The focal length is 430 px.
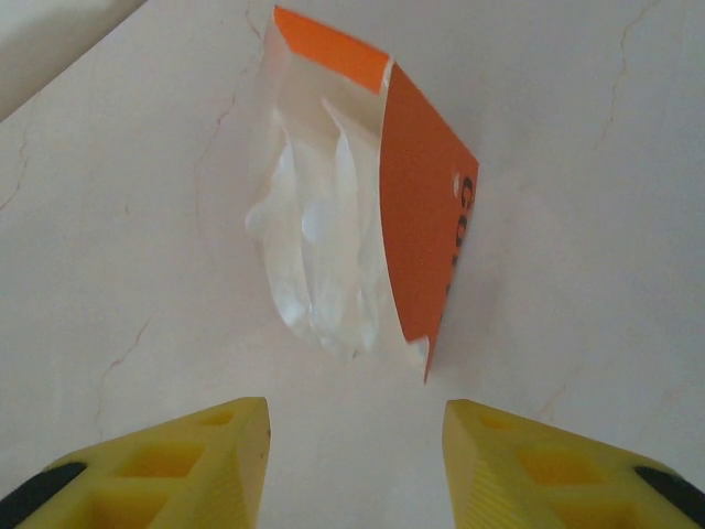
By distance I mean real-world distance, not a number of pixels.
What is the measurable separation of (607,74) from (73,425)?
42.1 cm

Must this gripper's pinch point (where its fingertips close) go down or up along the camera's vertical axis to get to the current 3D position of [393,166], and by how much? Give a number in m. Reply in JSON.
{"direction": "up", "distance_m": 0.065}

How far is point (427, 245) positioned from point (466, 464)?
0.109 m

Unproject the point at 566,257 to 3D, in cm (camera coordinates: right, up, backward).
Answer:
(11.8, 0.4, -23.5)

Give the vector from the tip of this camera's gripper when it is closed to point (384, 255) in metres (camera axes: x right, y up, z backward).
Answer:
(0.011, 0.037, -0.056)

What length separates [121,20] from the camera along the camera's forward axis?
0.337 meters

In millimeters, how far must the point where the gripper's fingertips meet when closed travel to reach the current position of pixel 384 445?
178

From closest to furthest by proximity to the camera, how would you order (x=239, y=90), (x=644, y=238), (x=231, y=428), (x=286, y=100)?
(x=231, y=428)
(x=286, y=100)
(x=644, y=238)
(x=239, y=90)

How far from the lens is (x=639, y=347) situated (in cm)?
22.3

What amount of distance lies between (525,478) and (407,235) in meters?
0.105

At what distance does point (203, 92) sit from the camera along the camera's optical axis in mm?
304

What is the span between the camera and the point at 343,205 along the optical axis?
157 mm

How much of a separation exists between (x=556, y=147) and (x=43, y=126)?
14.83 inches

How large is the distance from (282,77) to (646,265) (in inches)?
8.02

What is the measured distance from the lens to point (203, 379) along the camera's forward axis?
0.953 feet

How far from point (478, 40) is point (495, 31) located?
0.034 feet

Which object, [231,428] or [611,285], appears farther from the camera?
[611,285]

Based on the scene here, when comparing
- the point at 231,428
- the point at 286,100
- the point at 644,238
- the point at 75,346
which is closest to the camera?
the point at 231,428

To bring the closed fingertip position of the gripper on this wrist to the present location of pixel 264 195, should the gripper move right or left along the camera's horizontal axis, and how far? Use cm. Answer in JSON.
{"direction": "left", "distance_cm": 3.4}

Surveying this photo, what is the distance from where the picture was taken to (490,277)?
0.245m

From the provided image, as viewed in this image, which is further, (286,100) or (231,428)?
(286,100)

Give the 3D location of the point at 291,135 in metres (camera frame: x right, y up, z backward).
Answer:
(-0.022, 0.048, -0.159)

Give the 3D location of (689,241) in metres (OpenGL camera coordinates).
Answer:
(0.174, 0.012, -0.220)

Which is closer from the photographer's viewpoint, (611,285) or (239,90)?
(611,285)

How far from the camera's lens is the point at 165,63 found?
0.314 meters

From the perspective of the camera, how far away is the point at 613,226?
0.755ft

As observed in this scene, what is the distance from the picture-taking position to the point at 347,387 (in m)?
0.264
